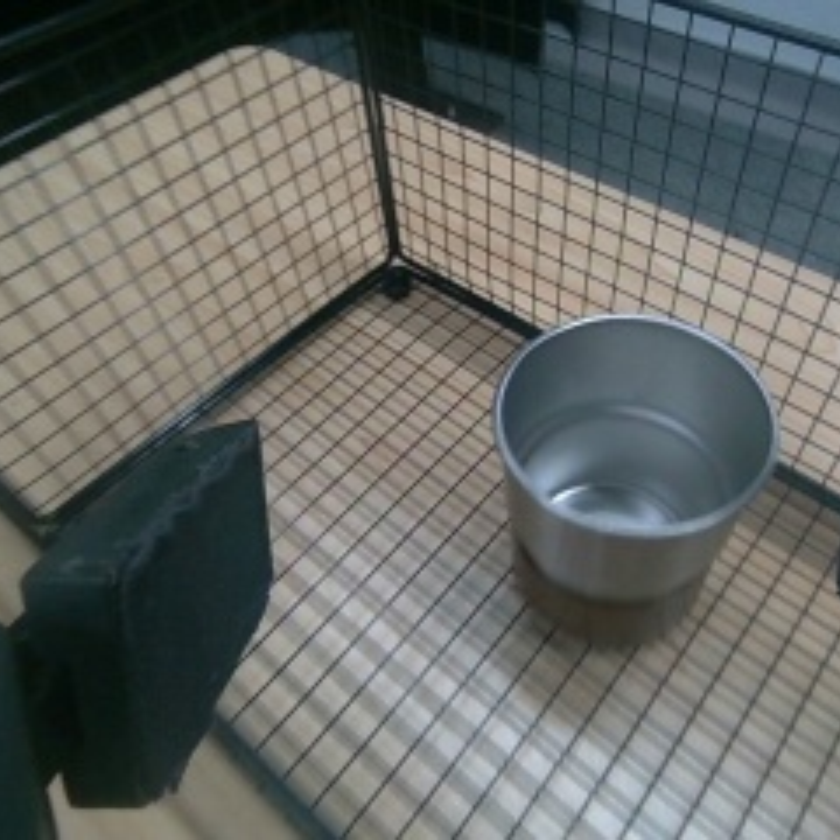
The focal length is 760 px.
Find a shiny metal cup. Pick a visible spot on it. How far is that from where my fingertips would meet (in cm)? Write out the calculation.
Where the fingertips would meet: pixel (548, 478), depth ~ 11.2 cm
Shiny metal cup: pixel (635, 460), depth ~ 28.0 cm
Ahead = object depth - fingertip depth = 28.0 - 11.2 = 16.8 cm
Right of the fingertips ~ 4.5 cm
Down from the fingertips ~ 0.6 cm
Distance = sqrt(ahead**2 + right**2 + down**2) = sqrt(16.8**2 + 4.5**2 + 0.6**2) = 17.4 cm
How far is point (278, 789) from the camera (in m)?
0.232
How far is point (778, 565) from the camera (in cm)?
27.7
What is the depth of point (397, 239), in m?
0.373
